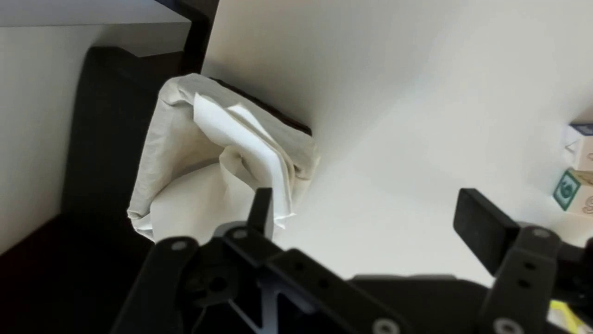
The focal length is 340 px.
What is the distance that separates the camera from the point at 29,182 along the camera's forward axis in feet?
2.49

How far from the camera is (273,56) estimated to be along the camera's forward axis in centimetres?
33.3

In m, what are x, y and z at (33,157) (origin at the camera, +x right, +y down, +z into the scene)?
(-0.564, -0.023, 0.723)

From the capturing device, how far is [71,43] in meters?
0.65

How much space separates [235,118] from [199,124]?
0.07 meters

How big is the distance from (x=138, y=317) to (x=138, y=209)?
0.932ft

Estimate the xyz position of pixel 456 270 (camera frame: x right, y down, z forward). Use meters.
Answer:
(0.174, 0.113, 0.374)

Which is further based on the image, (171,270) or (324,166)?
(324,166)

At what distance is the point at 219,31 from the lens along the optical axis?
1.105 feet

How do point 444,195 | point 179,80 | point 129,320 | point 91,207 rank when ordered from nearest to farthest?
point 129,320 < point 179,80 < point 444,195 < point 91,207

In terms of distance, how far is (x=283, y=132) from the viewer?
0.925ft

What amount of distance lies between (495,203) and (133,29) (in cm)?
81.7

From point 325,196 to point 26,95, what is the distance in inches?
23.70

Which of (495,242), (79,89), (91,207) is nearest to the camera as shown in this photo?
(495,242)

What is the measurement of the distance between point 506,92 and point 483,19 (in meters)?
0.07

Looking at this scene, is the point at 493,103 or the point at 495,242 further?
the point at 493,103

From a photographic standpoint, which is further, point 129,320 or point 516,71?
point 516,71

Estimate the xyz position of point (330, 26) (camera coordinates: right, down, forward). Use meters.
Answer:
(0.029, -0.129, 0.308)

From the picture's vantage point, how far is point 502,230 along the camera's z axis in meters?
0.12

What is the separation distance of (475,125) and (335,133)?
0.13 metres

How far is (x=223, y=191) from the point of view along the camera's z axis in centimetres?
34.1

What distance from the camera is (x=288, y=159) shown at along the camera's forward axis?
0.26 meters

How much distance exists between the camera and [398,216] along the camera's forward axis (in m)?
0.37
